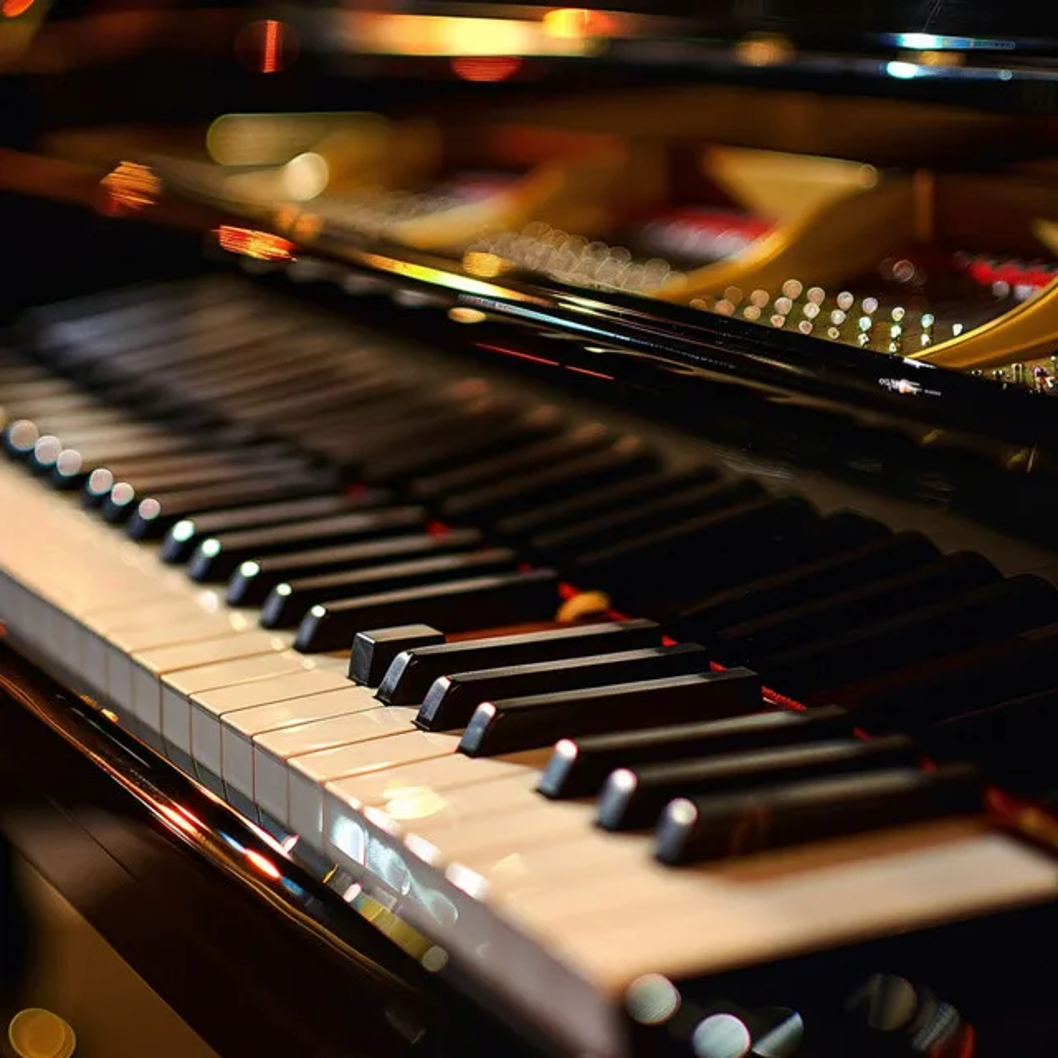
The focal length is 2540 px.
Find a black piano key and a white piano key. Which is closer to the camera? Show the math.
Black piano key: at (810, 810), depth ≈ 58.2 cm
White piano key: at (276, 721), depth ≈ 65.3 cm
Comparison: 58.2 < 65.3
Closer: black piano key
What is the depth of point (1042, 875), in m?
0.571
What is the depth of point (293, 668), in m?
0.692
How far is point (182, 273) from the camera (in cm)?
91.1
